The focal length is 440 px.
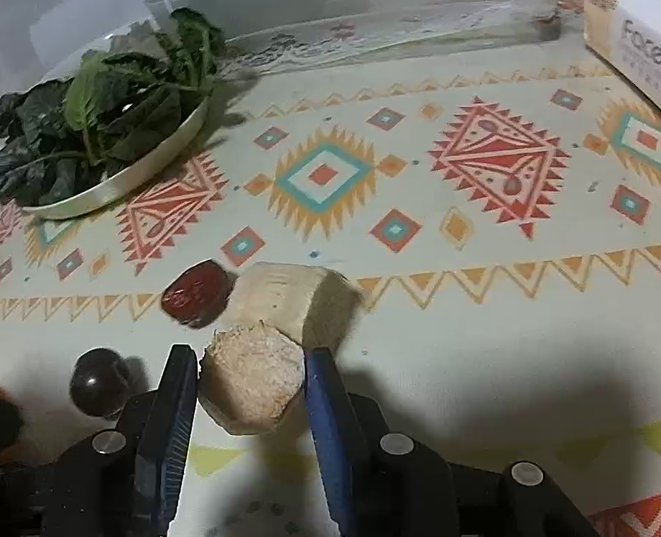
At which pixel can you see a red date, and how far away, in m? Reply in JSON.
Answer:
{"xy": [197, 292], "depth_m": 0.170}

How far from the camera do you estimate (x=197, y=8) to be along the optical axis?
10.98 inches

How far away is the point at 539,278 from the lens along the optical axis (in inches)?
6.17

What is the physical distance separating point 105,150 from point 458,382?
0.25 meters

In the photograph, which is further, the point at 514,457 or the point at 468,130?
the point at 468,130

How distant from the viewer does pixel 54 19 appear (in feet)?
1.25

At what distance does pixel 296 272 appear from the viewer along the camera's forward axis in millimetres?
149

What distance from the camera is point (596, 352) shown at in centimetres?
13.2

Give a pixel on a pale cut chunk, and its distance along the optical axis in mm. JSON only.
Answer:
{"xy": [251, 386], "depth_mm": 115}

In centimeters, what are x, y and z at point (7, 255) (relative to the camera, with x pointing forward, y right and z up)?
(25.1, -22.6, 0.7)

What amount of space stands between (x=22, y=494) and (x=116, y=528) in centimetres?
1.9

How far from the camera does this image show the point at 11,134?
0.28 meters

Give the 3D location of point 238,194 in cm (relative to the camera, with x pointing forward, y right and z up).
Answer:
(23.0, -4.9, 4.0)

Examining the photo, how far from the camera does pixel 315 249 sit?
0.19 m

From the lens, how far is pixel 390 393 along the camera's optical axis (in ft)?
0.47

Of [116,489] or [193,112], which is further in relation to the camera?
[193,112]

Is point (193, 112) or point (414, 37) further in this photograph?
point (414, 37)

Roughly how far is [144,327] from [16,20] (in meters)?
0.46

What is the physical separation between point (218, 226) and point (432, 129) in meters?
0.13
